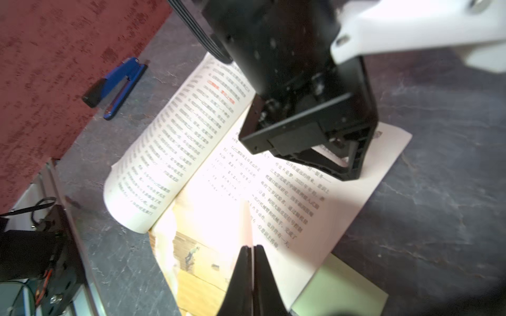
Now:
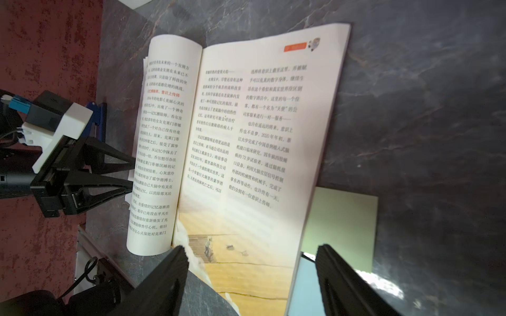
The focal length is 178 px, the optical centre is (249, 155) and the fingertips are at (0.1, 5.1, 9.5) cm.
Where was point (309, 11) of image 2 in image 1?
[379, 105]
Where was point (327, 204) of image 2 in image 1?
[335, 276]
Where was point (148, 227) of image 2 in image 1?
[139, 199]
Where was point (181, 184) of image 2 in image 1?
[190, 178]
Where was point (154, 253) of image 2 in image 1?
[129, 228]
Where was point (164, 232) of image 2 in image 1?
[150, 213]
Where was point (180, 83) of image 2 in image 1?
[240, 94]
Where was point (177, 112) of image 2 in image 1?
[224, 115]
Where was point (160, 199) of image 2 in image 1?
[166, 181]
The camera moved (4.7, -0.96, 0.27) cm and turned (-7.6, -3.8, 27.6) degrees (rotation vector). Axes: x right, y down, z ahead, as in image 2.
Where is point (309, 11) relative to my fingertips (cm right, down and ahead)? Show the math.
In image 1: (379, 105)
Lens distortion: small
Without the rotation = (379, 105) rotated by (7.6, 3.8, -27.6) degrees = (359, 10)
Parallax in x = 359 - 309 = 50 px
Pixels from centre = 359 - 249 = 110 px
Depth = (focal length * move right - pixels from centre * move ahead) / parallax = (178 * 4.7 - 110 * 0.27) / 50 = (836.6 - 29.7) / 50 = 806.9 / 50 = 16.1 cm
Right of the camera ≈ 5.5 cm
Down from the camera ≈ -12.2 cm
From the fingertips = (right, down, depth) - fingertips = (5.5, -12.2, 16.1) - (0.1, 5.1, 9.5) = (5.4, -17.3, 6.6) cm
Would closing now pinch that exact spot? no
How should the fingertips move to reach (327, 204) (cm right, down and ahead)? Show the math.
In image 1: (335, 276)
Lens distortion: small
Without the rotation = (335, 276) rotated by (7.6, 3.8, -27.6) degrees = (385, 196)
Parallax in x = 385 - 327 = 58 px
Pixels from centre = 385 - 249 = 136 px
Depth = (focal length * move right - pixels from centre * move ahead) / parallax = (178 * 4.7 - 136 * 0.27) / 58 = (836.6 - 36.72) / 58 = 799.88 / 58 = 13.8 cm
Right of the camera ≈ 6.1 cm
Down from the camera ≈ 3.6 cm
From the fingertips = (right, down, depth) - fingertips = (6.1, 3.6, 13.8) - (0.1, 5.1, 9.5) = (6.0, -1.5, 4.3) cm
Would closing now pinch that exact spot? no
